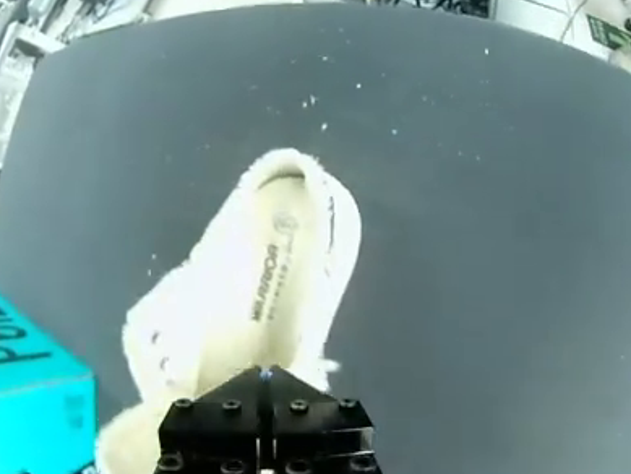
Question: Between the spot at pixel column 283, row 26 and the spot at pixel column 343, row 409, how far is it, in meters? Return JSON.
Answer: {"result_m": 0.287}

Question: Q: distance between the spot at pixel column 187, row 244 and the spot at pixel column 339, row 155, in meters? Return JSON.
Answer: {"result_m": 0.138}

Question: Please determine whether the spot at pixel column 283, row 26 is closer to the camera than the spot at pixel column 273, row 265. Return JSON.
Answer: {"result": false}

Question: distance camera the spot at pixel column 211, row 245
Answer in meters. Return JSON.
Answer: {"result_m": 0.185}

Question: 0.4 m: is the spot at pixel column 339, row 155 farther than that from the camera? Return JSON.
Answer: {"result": false}

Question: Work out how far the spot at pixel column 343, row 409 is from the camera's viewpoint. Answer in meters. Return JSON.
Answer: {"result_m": 0.081}

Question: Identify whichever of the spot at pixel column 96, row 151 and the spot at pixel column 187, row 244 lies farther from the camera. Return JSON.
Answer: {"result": "spot at pixel column 96, row 151"}

